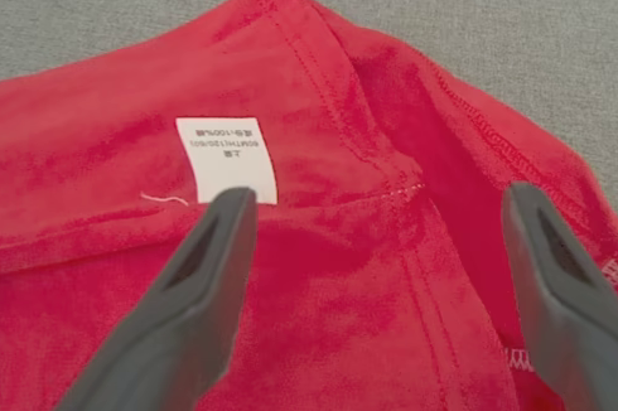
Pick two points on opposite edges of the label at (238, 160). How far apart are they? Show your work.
Real size ≈ 2.6 cm
Edge pixels: (189, 160), (270, 160)
Apparent size = 270 − 189 = 81 px
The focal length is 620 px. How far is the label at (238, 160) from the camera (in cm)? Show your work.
Distance = focal length × real size / apparent size = 620 × 2.6 / 81 = 19.9 cm
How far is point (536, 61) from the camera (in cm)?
27.2
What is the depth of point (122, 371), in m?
0.073
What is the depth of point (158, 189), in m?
0.194
